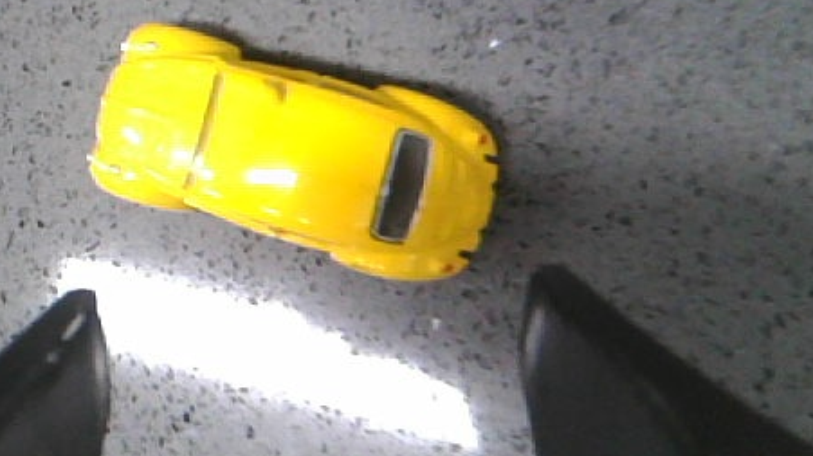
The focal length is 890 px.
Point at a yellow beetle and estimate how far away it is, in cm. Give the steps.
Position in the image: (374, 177)
Edge pixels: (103, 94), (489, 212)
Apparent size = sqrt((489 - 103)^2 + (212 - 94)^2) = 404 px
Real size ≈ 10.2 cm
Distance = focal length * real size / apparent size = 890 * 10.2 / 404 = 22.5 cm
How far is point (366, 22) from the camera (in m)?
0.243
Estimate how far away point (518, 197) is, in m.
0.231
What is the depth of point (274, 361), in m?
0.238
